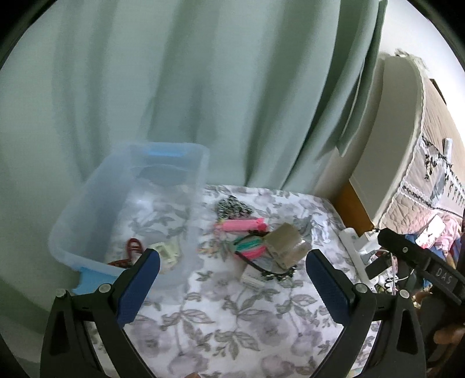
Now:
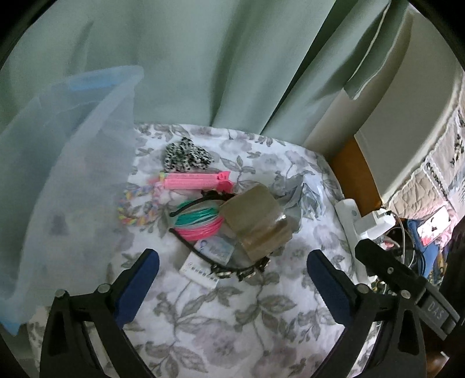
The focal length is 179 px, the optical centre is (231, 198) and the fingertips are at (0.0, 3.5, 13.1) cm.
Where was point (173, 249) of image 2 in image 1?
[233, 267]
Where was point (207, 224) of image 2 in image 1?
[256, 248]
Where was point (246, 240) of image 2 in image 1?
[281, 254]
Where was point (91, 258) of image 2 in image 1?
[174, 275]
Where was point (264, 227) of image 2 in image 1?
[290, 246]
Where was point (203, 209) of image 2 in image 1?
[252, 240]
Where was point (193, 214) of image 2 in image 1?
[247, 243]
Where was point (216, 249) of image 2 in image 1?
[262, 264]
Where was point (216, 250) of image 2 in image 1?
[262, 265]
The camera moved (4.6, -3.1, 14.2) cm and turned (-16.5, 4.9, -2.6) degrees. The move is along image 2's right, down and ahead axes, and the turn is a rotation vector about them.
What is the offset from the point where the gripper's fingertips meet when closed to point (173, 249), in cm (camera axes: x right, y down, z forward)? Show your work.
Same point in image 1: (233, 267)
Lens distortion: too large to triangulate
Estimated depth ≈ 22.3 cm
Right of the camera ≈ -7.6 cm
Down from the camera ≈ 6.7 cm
Offset = (right, down, depth) - fingertips = (-7.6, 6.7, 22.3) - (0.0, 3.5, 13.1) = (-7.6, 3.2, 9.2) cm
Between the fingers? no
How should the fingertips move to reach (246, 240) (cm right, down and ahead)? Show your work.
Same point in image 1: (281, 254)
Lens distortion: too large to triangulate
Estimated depth ≈ 18.6 cm
Right of the camera = (x - centre x) × depth / focal length = (246 - 231) × 18.6 / 179 = 1.6 cm
Down from the camera = (y - centre y) × depth / focal length = (240 - 198) × 18.6 / 179 = 4.4 cm
Offset = (right, down, depth) - fingertips = (1.6, 4.4, 18.6) - (0.0, 3.5, 13.1) = (1.6, 0.9, 5.5) cm
Between the fingers? no
